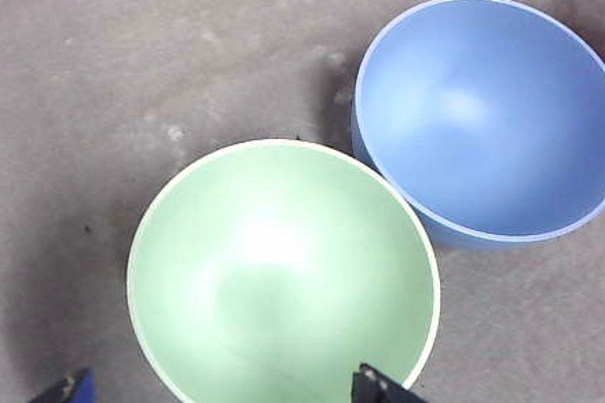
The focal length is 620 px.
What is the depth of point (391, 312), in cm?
32.2
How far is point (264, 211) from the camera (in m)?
0.361
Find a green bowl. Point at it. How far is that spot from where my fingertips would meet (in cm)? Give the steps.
Where the fingertips would meet: pixel (224, 386), depth ≈ 13.3 cm
Green bowl: pixel (283, 285), depth ≈ 36.8 cm
Forward = object depth - fingertip depth = 36.8 - 13.3 = 23.5 cm
Right of the fingertips ≈ 3.5 cm
Down from the fingertips ≈ -1.2 cm
Distance = √(forward² + right² + down²) = √(23.5² + 3.5² + (-1.2)²) = 23.8 cm
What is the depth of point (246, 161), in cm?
33.0
